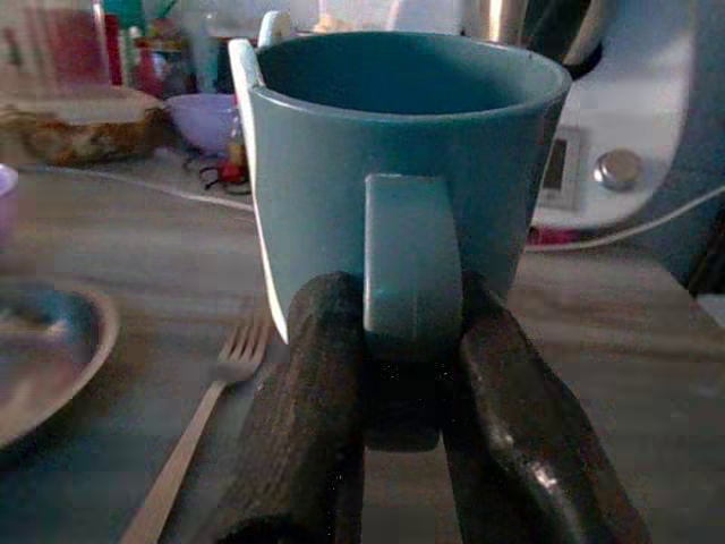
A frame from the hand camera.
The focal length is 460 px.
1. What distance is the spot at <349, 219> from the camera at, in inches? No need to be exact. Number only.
3
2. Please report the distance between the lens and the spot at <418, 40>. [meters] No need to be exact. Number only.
0.15
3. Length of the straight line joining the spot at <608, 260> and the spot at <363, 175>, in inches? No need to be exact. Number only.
17
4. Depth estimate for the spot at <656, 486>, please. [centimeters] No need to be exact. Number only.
20
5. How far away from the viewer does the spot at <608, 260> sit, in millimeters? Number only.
430
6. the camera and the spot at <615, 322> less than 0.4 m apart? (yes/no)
Yes.
